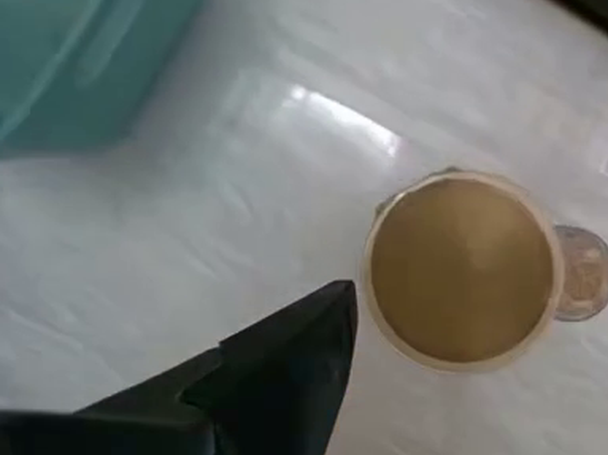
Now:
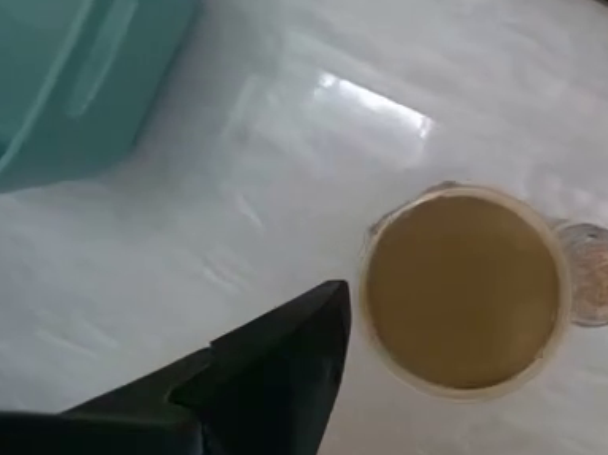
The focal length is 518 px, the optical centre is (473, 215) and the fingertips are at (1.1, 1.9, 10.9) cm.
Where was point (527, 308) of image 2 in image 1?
[521, 288]
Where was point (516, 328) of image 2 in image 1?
[509, 307]
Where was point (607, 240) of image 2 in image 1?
[585, 238]
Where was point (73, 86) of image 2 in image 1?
[82, 60]
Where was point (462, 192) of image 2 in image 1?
[466, 176]
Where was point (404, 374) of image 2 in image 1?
[399, 345]
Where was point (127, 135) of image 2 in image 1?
[123, 116]
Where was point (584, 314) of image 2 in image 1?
[564, 308]
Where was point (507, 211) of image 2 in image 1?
[507, 197]
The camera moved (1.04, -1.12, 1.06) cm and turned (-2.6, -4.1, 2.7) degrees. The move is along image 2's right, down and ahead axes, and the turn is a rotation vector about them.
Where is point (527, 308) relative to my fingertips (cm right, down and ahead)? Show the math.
Match in image 1: (521, 288)
Lens distortion: small
Without the rotation = (521, 288) rotated by (2.6, 4.1, -2.7) degrees = (561, 262)
Shift in y = 262 - 308 = -46 px
Pixels from centre = 262 - 215 = 47 px
Depth = (focal length * move down - pixels from centre * move ahead) / shift = (518 * (-1.12) - 47 * 1.06) / (-46) = (-580.16 - 49.82) / (-46) = -629.98 / (-46) = 13.7 cm
Right of the camera = (x - centre x) * depth / focal length = (527 - 473) * 13.7 / 518 = 1.4 cm
Down from the camera = (y - centre y) * depth / focal length = (308 - 215) * 13.7 / 518 = 2.5 cm
Offset = (right, down, depth) - fingertips = (1.4, 2.5, 13.7) - (1.1, 1.9, 10.9) = (0.3, 0.6, 2.8) cm
Is that point where the fingertips would close? no
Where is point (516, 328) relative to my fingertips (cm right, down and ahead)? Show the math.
Match in image 1: (509, 307)
Lens distortion: small
Without the rotation = (509, 307) rotated by (2.6, 4.1, -2.7) degrees = (550, 281)
Shift in y = 281 - 328 = -47 px
Pixels from centre = 281 - 215 = 66 px
Depth = (focal length * move down - pixels from centre * move ahead) / shift = (518 * (-1.12) - 66 * 1.06) / (-47) = (-580.16 - 69.96) / (-47) = -650.12 / (-47) = 13.8 cm
Right of the camera = (x - centre x) * depth / focal length = (516 - 473) * 13.8 / 518 = 1.1 cm
Down from the camera = (y - centre y) * depth / focal length = (328 - 215) * 13.8 / 518 = 3.0 cm
Offset = (right, down, depth) - fingertips = (1.1, 3.0, 13.8) - (1.1, 1.9, 10.9) = (0.0, 1.1, 2.9) cm
Is that point where the fingertips would close? no
